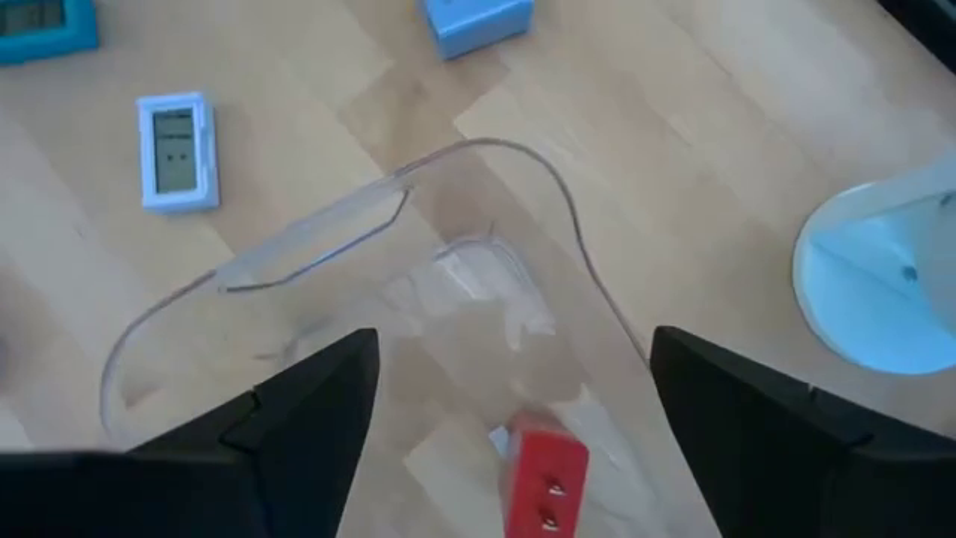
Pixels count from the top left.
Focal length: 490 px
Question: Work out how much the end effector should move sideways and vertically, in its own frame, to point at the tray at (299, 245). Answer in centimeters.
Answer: The alignment correction needed for the tray at (299, 245) in the tool frame is 10.8 cm left and 2.8 cm down.

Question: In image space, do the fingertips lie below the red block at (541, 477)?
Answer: No.

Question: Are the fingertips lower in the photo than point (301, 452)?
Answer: No.

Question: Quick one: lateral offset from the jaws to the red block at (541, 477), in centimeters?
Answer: Roughly 1.6 cm right for the red block at (541, 477).

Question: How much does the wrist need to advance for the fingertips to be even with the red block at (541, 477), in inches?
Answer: The red block at (541, 477): 2.3 in.

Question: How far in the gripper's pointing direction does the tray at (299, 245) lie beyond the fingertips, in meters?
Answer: 0.159 m from the fingertips.

